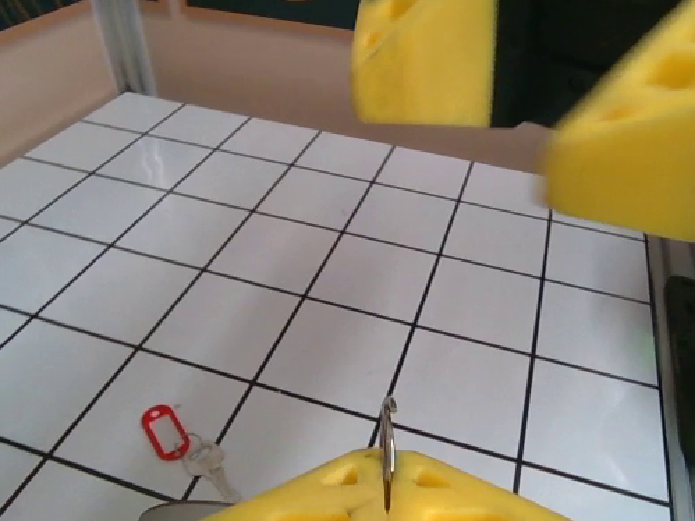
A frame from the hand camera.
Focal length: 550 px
To push the red tag at (162, 428) out of the shot without it ever being centred, should the camera turn right or left? Answer in JSON.
Answer: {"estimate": "right"}
Would you disagree or agree that, from the camera's view, the key at (202, 460) is not on the gripper's right? Answer in JSON.
Answer: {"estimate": "agree"}
